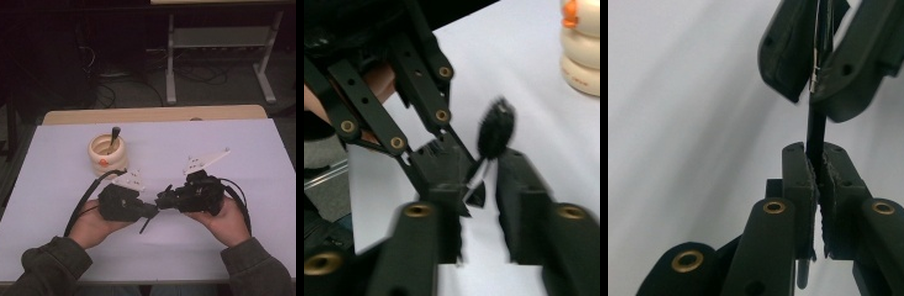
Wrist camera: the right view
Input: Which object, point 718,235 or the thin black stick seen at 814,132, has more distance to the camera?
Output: point 718,235
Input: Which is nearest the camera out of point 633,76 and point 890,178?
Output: point 890,178
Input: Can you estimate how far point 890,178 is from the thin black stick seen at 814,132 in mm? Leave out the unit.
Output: 142
